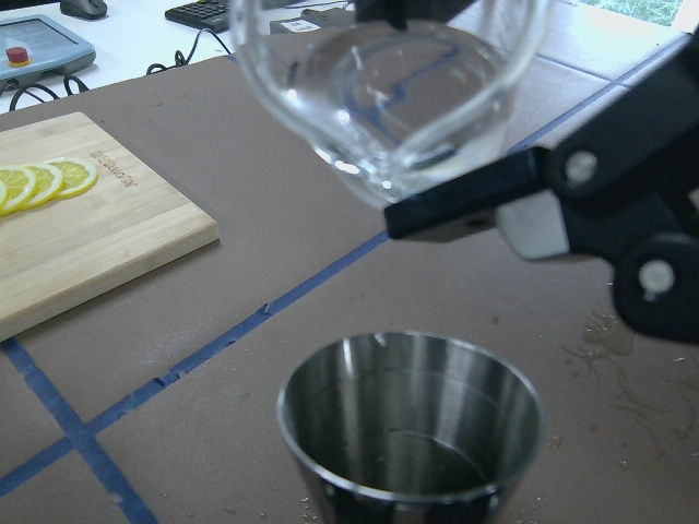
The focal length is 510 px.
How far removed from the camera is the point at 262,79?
0.160 meters

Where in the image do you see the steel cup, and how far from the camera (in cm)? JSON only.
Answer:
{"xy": [411, 426], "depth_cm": 20.8}

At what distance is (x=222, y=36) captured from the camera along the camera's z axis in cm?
103.4

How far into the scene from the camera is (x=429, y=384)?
0.205 m

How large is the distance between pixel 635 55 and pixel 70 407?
0.955 m

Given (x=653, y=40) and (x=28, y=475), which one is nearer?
(x=28, y=475)

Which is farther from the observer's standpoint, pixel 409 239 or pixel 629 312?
pixel 409 239

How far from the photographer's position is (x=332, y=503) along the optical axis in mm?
139

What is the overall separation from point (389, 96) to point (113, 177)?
0.336 metres

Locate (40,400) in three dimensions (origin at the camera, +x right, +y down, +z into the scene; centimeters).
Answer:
(-17.7, 7.7, 28.9)

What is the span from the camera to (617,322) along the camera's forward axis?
37.2 centimetres

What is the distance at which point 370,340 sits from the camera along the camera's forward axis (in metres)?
0.208

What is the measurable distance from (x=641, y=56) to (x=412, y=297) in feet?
2.456

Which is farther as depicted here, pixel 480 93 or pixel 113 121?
pixel 113 121

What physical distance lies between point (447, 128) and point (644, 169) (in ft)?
0.223

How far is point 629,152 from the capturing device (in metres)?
0.093

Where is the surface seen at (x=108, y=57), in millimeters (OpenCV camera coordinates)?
(-433, -373, 909)

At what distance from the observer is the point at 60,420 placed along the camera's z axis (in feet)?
0.921

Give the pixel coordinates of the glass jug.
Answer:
(388, 88)
